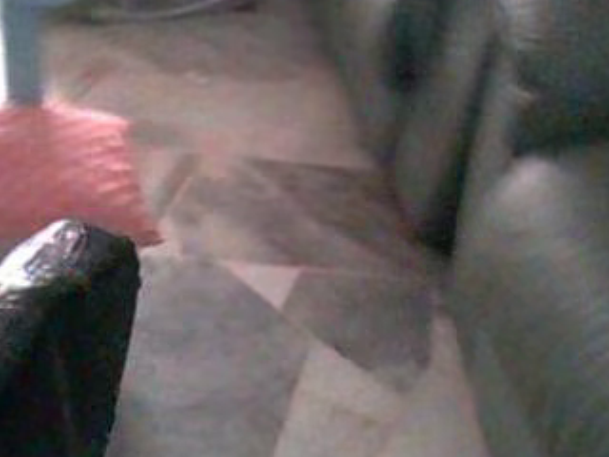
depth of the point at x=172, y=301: 115.0 cm
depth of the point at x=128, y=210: 78.2 cm
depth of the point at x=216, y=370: 105.7 cm
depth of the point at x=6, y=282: 8.0 cm
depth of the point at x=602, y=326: 62.0 cm
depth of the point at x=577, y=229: 69.7 cm
